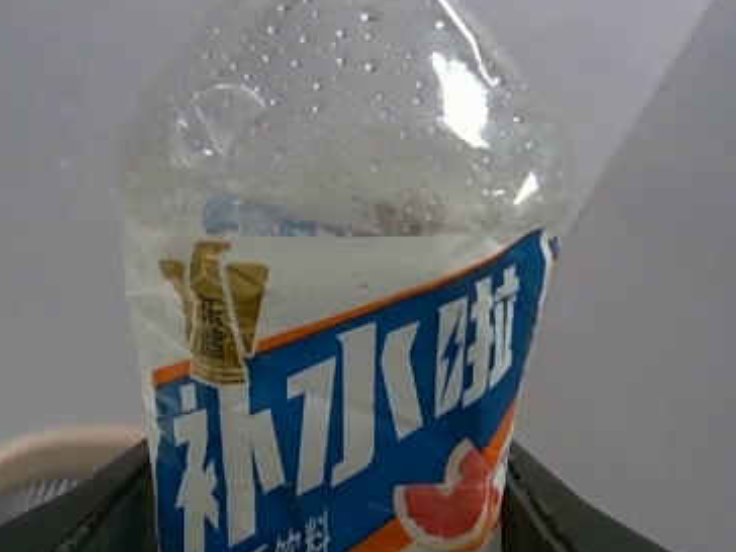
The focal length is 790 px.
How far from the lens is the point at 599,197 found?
71.6 centimetres

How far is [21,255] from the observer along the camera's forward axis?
61.3cm

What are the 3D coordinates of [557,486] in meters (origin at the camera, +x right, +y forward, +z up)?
(0.027, 0.112, -0.030)

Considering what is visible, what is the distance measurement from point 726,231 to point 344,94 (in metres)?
0.532

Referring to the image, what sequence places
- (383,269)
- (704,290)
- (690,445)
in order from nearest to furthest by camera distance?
(383,269) → (690,445) → (704,290)

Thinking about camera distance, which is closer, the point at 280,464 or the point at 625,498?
the point at 280,464

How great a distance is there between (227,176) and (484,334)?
0.127 feet

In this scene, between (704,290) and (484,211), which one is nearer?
(484,211)

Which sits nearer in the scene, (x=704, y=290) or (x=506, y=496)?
(x=506, y=496)

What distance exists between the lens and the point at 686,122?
651 millimetres

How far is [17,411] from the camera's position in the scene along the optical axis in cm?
66.5

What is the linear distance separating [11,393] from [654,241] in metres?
0.542

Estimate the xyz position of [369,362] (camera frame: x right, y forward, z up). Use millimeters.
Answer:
(0, 100, -11)

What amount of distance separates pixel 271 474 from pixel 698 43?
0.669m

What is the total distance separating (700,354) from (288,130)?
51.4cm

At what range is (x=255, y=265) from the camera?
0.326ft

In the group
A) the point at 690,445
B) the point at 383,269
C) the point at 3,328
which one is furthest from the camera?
the point at 3,328

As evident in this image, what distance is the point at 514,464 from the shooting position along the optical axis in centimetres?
12.4

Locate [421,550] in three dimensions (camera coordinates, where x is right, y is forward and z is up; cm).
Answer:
(0.7, 10.3, -3.7)

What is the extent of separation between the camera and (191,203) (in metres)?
0.103

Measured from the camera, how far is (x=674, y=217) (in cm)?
62.3

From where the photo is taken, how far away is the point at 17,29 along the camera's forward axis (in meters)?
0.547
